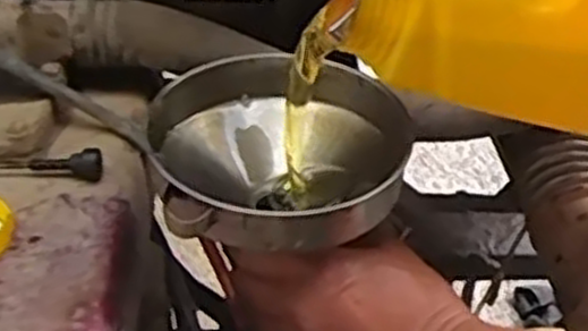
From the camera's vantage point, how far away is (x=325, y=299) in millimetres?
439

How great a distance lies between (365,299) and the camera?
1.442ft

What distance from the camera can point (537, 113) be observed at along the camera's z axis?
16.45 inches

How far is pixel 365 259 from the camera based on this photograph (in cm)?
44.9

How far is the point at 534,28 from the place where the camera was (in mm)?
395

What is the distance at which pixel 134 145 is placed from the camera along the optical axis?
0.549 metres

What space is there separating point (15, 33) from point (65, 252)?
0.167m

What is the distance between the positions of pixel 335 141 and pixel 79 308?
169mm

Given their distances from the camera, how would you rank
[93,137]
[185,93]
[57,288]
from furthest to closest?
[93,137] > [185,93] > [57,288]

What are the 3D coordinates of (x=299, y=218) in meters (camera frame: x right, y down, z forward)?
(0.003, 0.024, 0.406)

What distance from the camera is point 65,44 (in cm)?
56.3

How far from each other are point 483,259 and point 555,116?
25.2cm

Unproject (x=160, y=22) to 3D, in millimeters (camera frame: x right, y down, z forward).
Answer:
(-86, -92, 567)

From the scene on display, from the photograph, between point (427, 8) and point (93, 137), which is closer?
point (427, 8)

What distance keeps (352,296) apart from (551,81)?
142 millimetres

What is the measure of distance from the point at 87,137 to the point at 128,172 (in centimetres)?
4.3

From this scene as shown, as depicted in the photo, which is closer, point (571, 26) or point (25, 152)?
point (571, 26)

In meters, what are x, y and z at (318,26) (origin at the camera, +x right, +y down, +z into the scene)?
(0.012, -0.067, 0.426)

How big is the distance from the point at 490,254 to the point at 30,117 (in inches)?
13.61

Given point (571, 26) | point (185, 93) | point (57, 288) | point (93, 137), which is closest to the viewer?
point (571, 26)

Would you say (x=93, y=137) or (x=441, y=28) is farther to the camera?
(x=93, y=137)

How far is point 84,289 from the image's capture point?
43.7cm

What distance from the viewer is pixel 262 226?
410mm
